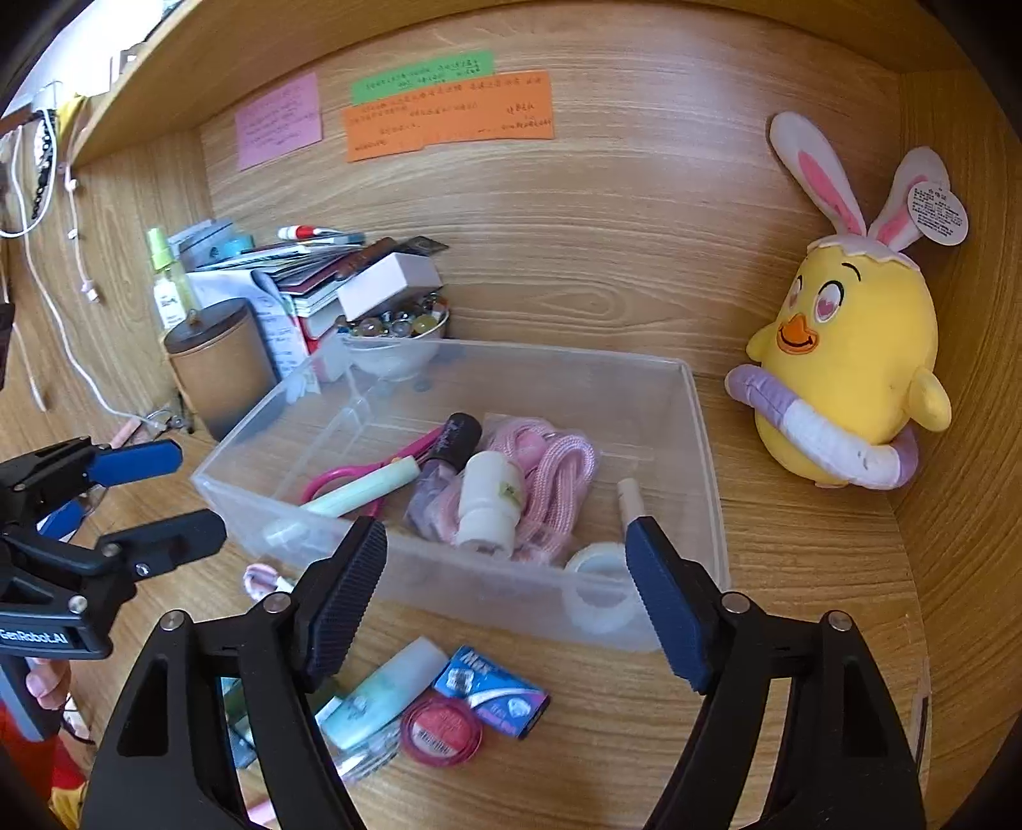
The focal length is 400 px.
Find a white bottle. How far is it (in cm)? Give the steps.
Pixel: (491, 502)
Edges: (460, 498), (521, 508)
Apparent size = √((521 - 460)² + (508 - 498)²) = 62 px
Real size ≈ 2.9 cm
Depth = focal length · real size / apparent size = 400 · 2.9 / 62 = 18.7 cm
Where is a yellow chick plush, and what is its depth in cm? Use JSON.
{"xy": [831, 413], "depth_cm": 17.0}
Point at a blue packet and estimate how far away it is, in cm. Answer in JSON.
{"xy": [502, 698], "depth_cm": 14.6}
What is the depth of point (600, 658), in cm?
16.4
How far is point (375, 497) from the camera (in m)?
0.23
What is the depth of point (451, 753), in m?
0.12
